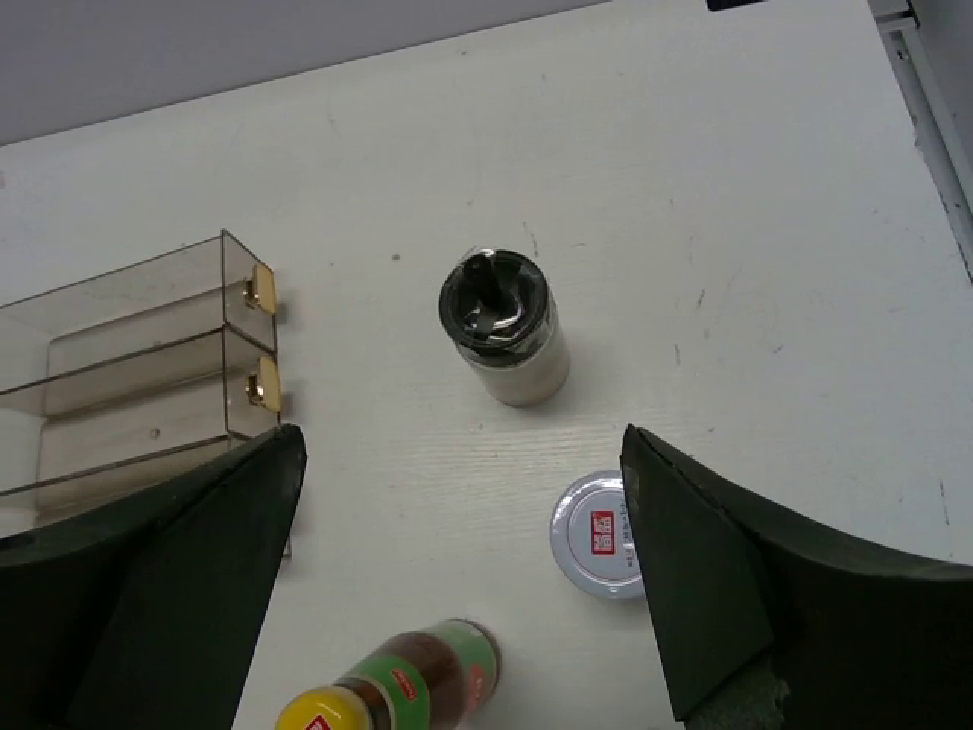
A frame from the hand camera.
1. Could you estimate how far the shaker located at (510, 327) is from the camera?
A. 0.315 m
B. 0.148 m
A
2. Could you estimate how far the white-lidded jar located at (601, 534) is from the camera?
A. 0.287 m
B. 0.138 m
A
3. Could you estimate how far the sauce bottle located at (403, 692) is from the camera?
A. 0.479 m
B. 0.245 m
B
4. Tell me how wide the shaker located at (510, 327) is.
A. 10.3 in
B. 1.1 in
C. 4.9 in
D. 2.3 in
D
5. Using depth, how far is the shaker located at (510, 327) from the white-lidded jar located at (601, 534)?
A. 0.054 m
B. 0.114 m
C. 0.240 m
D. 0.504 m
B
